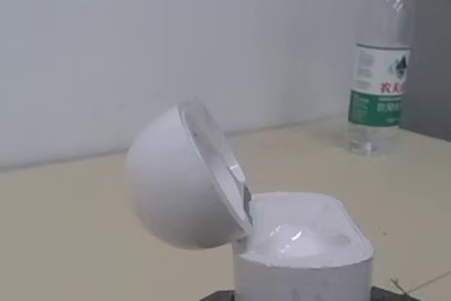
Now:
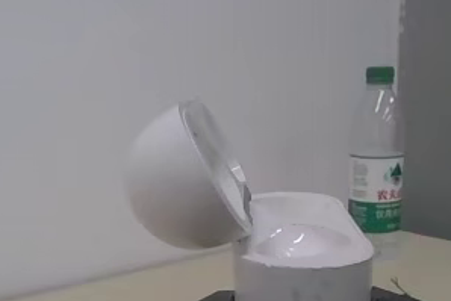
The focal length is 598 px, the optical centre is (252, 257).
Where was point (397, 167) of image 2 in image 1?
[403, 60]
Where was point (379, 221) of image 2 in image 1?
[379, 114]
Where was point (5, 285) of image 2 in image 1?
[7, 154]
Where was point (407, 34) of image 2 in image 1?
out of view
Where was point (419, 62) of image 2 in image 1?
out of view
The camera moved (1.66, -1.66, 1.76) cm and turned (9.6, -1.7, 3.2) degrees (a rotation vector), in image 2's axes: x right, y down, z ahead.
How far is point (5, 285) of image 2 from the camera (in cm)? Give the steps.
Same point in image 1: (7, 154)
Lens distortion: small
With the camera's turn undone = (7, 154) rotated by (-9.6, 1.7, -3.2) degrees = (28, 269)
Disparity in x = 28 − 5 = 23 px
Pixels from centre = 28 − 252 = -224 px
Depth = (focal length × move right − pixels from centre × move ahead) ÷ disparity = (598 × 1.66 − (-224) × 1.76) ÷ 23 = (992.68 − (-394.24)) ÷ 23 = 1386.92 ÷ 23 = 60.3 cm
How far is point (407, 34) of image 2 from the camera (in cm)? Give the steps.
Same point in image 1: out of view, so can't triangulate
Depth by eye ≈ 85.9 cm
